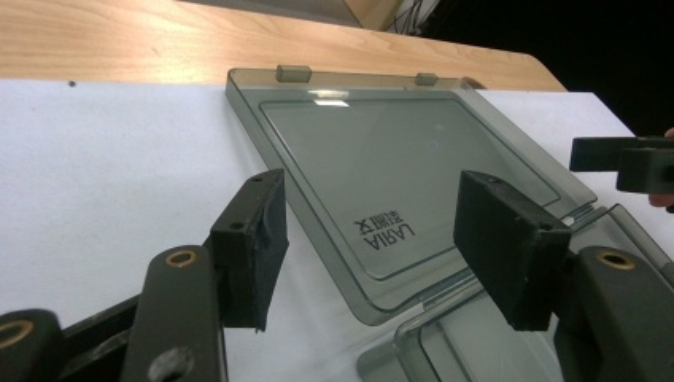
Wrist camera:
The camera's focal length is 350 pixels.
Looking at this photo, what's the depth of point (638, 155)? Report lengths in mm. ~184 mm
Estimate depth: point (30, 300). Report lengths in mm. ~97 mm
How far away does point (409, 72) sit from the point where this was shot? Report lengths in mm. ~327 mm
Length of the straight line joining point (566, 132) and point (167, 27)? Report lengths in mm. ~378 mm
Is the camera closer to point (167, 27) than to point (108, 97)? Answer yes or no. no
